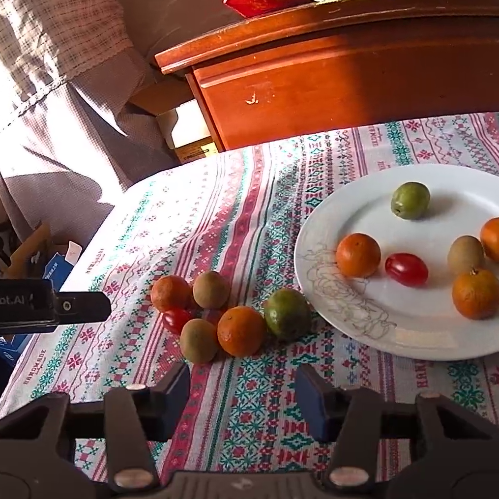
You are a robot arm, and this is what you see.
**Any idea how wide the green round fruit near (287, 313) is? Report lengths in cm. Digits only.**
2.8

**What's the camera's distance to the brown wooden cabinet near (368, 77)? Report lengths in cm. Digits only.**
34.7

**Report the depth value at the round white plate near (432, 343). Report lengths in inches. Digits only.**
7.0

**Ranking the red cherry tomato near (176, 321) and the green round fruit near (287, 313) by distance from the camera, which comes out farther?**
red cherry tomato

